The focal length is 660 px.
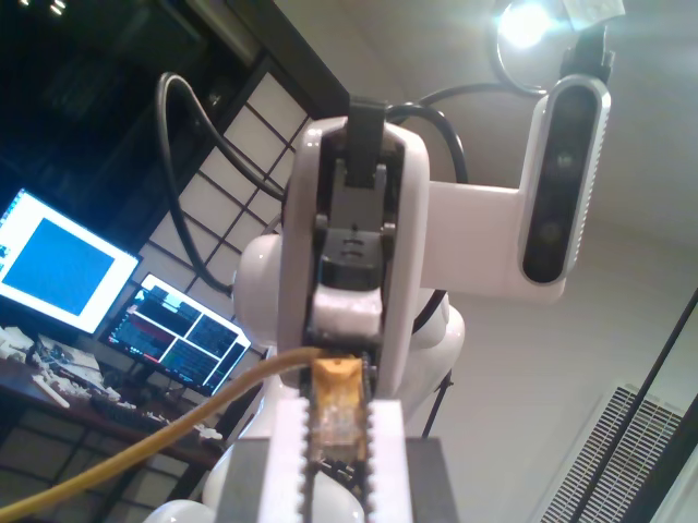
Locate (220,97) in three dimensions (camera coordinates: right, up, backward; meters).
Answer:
(-0.499, 0.652, -2.574)

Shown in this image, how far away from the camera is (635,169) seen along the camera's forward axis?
2.46 m

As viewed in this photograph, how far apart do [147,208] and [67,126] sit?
43.2 cm

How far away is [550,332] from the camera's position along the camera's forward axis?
295.7 centimetres

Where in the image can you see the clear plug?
[337, 418]

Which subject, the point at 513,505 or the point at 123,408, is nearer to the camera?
the point at 123,408

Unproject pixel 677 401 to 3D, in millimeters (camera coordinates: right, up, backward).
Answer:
(1216, -501, -2492)

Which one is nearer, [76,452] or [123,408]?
[123,408]

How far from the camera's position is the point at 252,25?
2400mm

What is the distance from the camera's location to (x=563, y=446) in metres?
2.69

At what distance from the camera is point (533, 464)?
272.4 centimetres

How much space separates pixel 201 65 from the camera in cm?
253.1

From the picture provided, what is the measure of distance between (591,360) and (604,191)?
70.2 cm

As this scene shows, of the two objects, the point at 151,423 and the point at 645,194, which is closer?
the point at 151,423

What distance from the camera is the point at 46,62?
2.23 metres

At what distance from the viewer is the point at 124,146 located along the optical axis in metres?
2.51

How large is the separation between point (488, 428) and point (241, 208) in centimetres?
144.5

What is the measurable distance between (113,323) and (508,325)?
1.73 meters
